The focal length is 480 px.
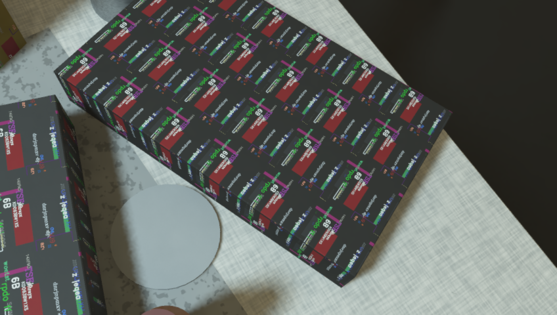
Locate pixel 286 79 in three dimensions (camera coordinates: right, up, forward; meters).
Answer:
(0.007, 0.072, 0.441)

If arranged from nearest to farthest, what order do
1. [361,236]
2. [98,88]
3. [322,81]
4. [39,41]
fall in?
[361,236]
[98,88]
[322,81]
[39,41]

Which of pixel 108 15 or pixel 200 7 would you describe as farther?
pixel 108 15

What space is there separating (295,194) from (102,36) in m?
0.230

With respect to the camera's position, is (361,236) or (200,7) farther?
(200,7)

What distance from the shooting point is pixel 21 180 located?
14.47 inches

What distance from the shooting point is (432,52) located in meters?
1.645

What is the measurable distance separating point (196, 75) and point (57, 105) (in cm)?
12.0

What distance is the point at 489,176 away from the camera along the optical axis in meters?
1.464

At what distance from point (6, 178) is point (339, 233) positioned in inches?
10.34

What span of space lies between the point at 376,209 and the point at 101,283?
0.236 meters

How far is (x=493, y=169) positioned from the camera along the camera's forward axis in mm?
1476

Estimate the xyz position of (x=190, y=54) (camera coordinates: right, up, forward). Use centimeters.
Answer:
(-8.1, 9.5, 44.2)

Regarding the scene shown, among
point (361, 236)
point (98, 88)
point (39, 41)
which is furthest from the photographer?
point (39, 41)

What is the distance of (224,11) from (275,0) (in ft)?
0.329

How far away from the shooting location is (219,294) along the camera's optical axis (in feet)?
1.326

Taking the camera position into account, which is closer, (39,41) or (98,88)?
(98,88)

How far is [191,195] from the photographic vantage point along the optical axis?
1.425 ft

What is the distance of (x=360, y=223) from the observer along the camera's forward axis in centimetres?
39.0

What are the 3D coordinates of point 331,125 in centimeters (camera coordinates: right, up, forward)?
(4.7, 2.8, 42.6)

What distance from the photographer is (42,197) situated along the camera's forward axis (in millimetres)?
364

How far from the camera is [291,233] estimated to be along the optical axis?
1.250 ft

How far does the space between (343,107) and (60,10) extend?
321 millimetres
